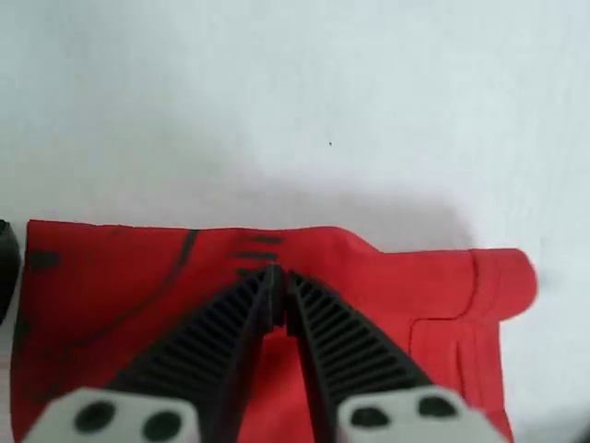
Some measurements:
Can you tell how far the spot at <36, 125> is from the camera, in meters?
0.157 meters
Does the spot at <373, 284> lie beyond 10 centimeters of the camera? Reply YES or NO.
YES
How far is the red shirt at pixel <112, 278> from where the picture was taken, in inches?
5.7 inches
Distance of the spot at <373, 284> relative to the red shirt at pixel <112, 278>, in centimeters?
9.1 centimeters
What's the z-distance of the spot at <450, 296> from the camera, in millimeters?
143 millimeters
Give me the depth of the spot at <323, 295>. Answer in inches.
4.6 inches
